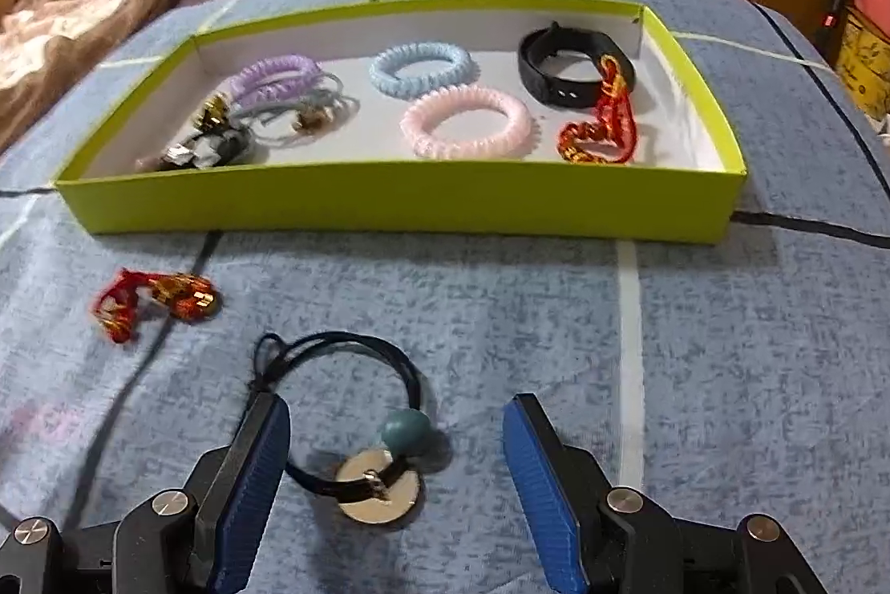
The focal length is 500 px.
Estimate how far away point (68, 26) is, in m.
0.825
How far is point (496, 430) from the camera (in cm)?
12.5
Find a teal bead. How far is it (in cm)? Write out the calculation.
Position in the image: (406, 429)
Opposite edges: (387, 447), (426, 415)
Span in pixels = √((426 - 387)² + (447 - 415)²) = 50 px
Physical span ≈ 1.3 cm
Distance = focal length · physical span / span in pixels = 500 · 1.3 / 50 = 13.0 cm
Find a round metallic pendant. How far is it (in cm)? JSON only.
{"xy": [394, 502], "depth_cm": 11.6}
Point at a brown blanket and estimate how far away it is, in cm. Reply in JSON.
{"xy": [24, 56], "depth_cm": 79.6}
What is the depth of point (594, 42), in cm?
21.8
